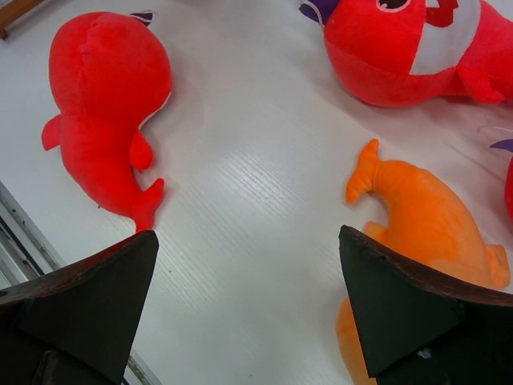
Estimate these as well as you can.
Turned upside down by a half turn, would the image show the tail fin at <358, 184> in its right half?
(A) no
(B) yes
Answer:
A
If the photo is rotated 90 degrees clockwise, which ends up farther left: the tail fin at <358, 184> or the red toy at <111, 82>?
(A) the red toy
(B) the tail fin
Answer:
B
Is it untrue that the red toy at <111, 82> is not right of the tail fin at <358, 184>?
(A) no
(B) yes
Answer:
A
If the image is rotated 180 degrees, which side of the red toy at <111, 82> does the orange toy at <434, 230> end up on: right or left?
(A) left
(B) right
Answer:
A
